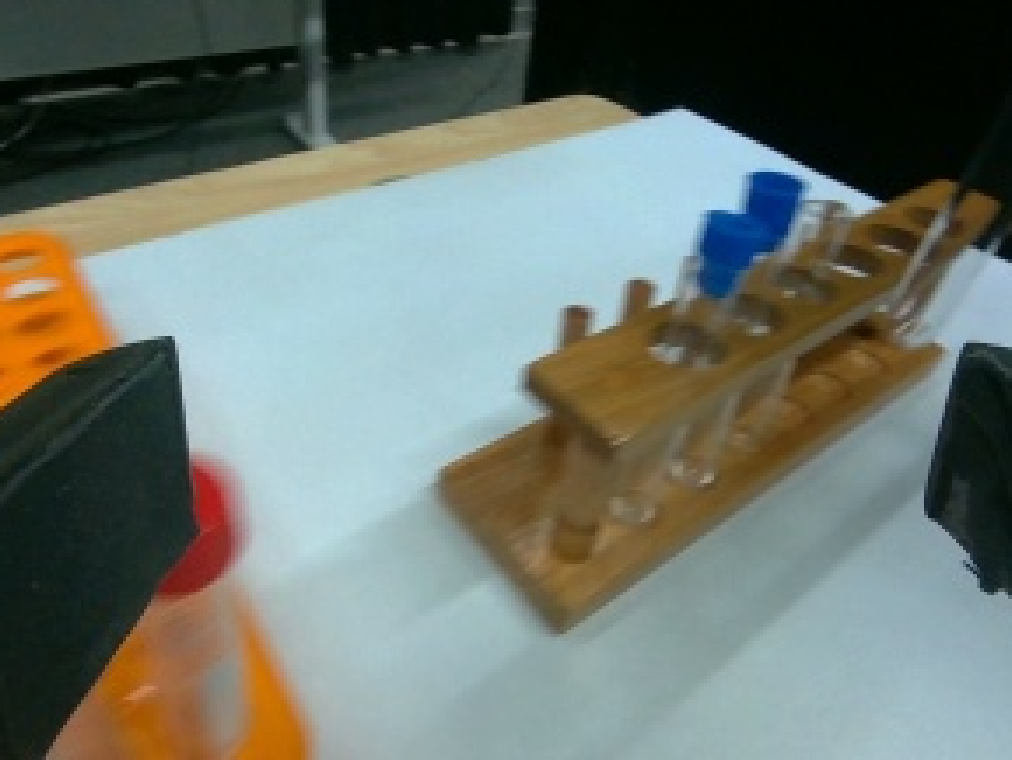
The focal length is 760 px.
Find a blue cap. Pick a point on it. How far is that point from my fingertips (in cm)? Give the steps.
Where the fingertips would meet: pixel (551, 391), depth ≈ 11.4 cm
Blue cap: pixel (737, 236), depth ≈ 19.5 cm
Forward = object depth − fingertip depth = 19.5 − 11.4 = 8.1 cm
Right of the fingertips ≈ 5.5 cm
Down from the fingertips ≈ -3.4 cm
Straight-line distance = √(forward² + right² + down²) = √(8.1² + 5.5² + (-3.4)²) = 10.4 cm
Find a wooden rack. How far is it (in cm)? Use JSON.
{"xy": [534, 488], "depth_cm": 26.0}
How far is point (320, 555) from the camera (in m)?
0.250
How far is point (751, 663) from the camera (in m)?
0.234
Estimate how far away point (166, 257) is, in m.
0.374
